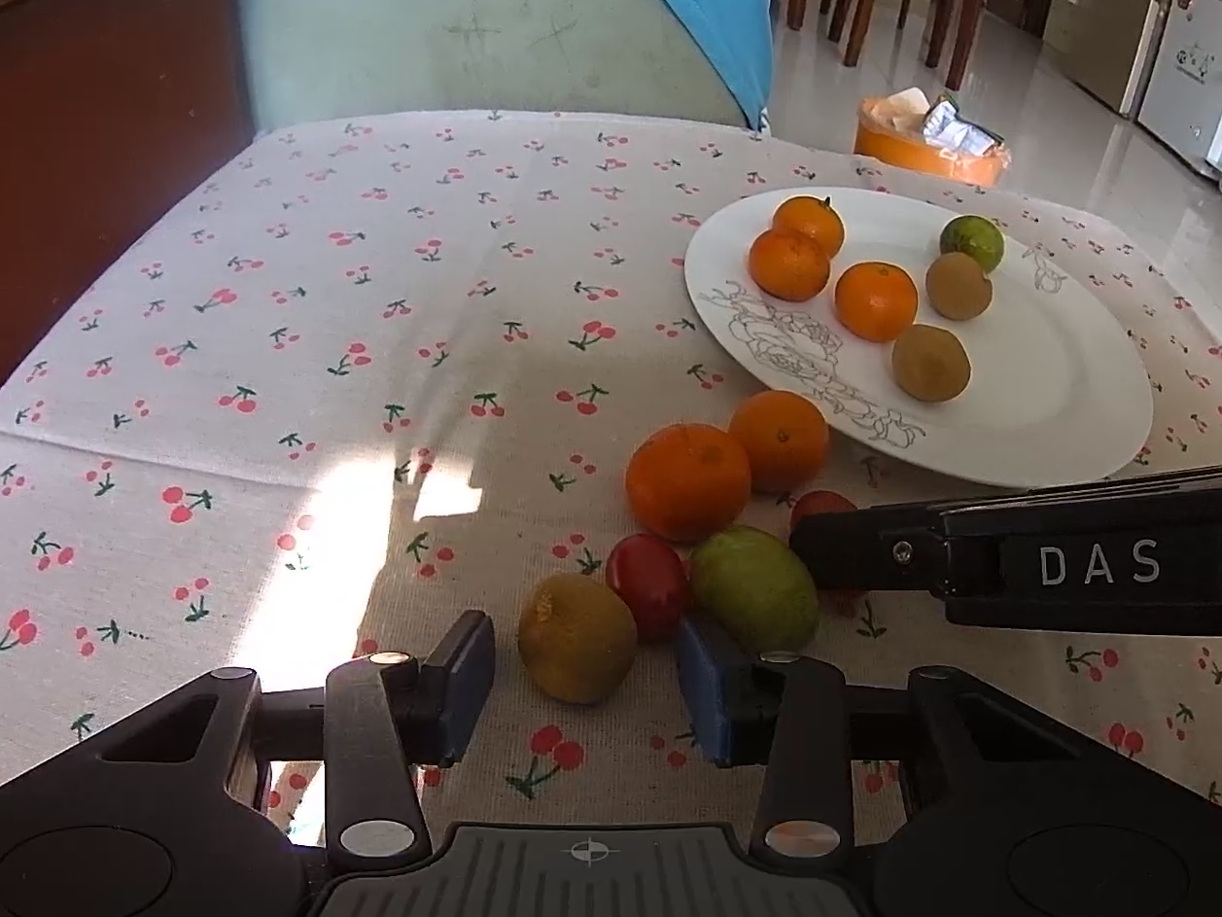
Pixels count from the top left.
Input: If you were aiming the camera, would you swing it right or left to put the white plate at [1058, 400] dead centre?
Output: right
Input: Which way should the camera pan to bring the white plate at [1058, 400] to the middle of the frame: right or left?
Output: right
